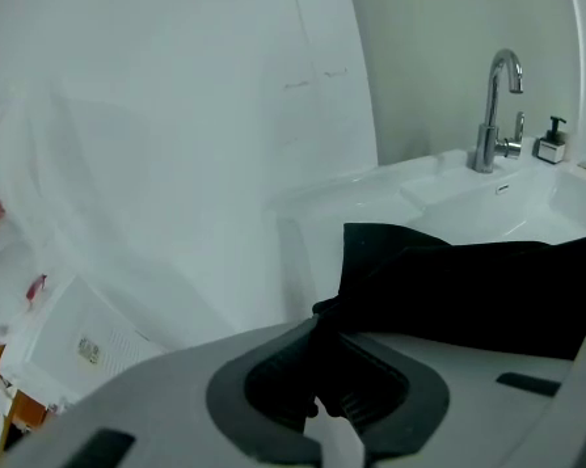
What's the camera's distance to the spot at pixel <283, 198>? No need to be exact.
It's 16 inches away.
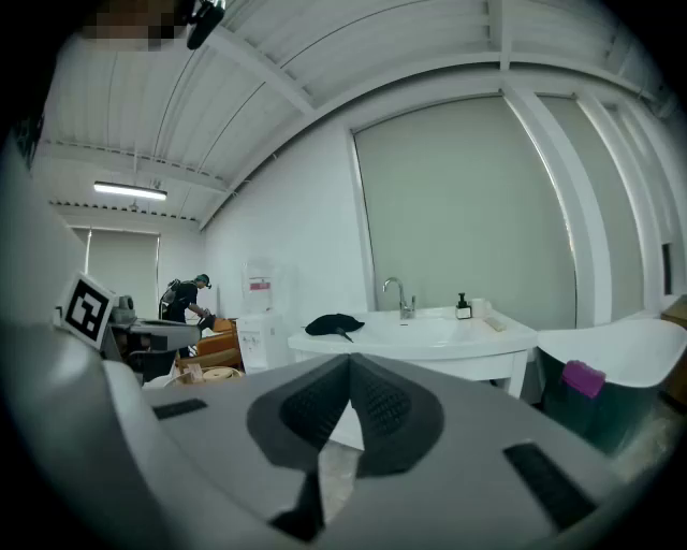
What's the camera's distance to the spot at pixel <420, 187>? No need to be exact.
It's 43 inches away.
